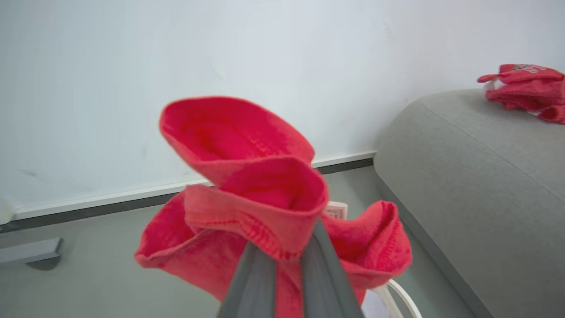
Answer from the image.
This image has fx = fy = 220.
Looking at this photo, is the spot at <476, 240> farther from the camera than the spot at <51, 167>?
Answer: no
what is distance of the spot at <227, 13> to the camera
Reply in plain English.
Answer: By my estimate, the spot at <227, 13> is 40.6 cm from the camera.
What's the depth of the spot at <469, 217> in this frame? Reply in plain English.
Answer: The spot at <469, 217> has a depth from the camera of 39.0 cm.
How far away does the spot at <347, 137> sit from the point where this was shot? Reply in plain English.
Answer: By my estimate, the spot at <347, 137> is 70.5 cm from the camera.
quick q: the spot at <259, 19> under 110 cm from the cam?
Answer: yes
